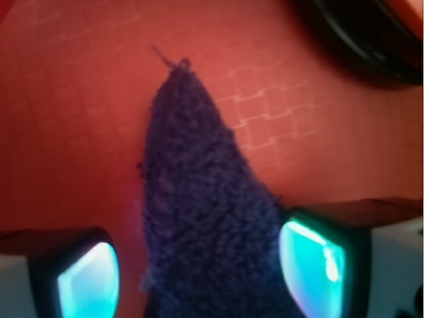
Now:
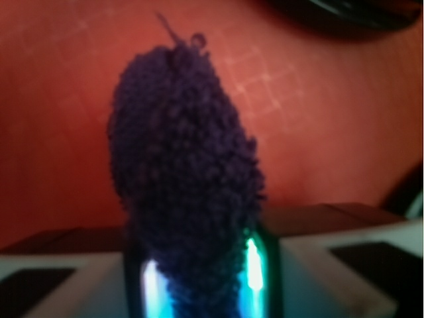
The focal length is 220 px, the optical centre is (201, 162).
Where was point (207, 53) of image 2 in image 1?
moved
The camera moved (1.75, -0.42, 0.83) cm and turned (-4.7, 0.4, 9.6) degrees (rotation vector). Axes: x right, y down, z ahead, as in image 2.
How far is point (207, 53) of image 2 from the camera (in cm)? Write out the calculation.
In image 1: it moved, so can't triangulate
Depth by eye ~ 6.3 cm
